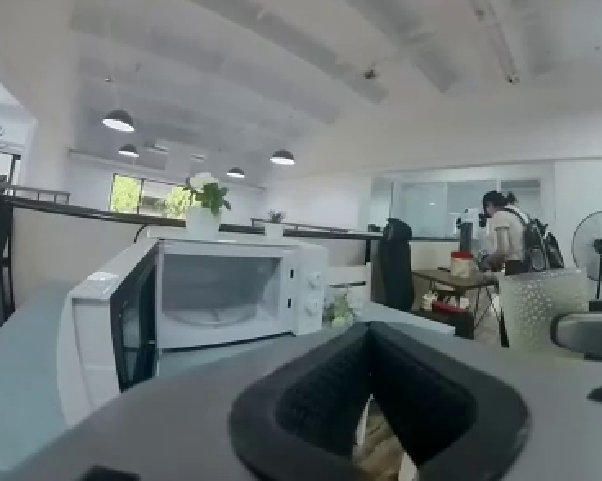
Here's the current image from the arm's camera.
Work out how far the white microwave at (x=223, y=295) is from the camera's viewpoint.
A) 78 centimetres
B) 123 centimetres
A
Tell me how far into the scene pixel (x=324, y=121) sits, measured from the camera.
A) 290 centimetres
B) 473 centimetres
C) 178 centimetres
B
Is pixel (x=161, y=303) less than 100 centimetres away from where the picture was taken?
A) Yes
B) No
A
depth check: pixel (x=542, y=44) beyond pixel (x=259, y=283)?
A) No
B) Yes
B
